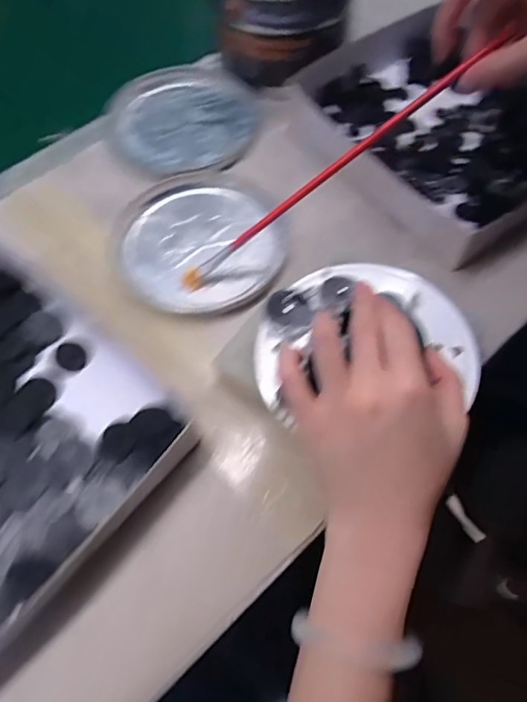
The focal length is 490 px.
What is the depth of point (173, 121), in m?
0.427
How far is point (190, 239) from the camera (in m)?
0.359
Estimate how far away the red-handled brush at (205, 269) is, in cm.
32.0
